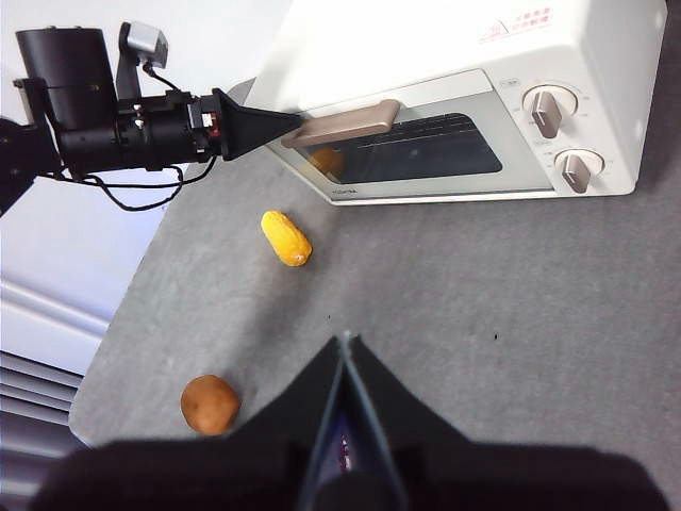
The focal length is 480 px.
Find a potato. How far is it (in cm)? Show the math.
Position in the image: (209, 404)
Opposite edges: (184, 390), (233, 419)
Size in the image = sqrt((233 - 184)^2 + (419 - 390)^2) = 57 px
Real size ≈ 7.2 cm
Distance = focal length * real size / size in the image = 480 * 7.2 / 57 = 60.6 cm
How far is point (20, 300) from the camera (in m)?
1.335
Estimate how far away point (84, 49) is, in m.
0.387
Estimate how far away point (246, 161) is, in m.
0.898
